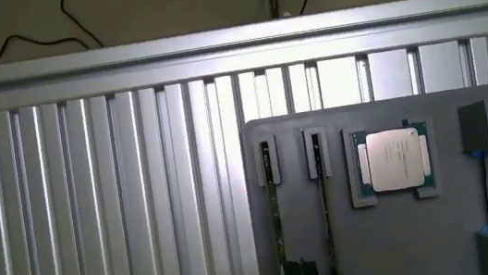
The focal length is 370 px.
**Question:** Grasp planning: width of the square silver processor chip near <394, 150>?
**Answer:** Roughly 38 mm.

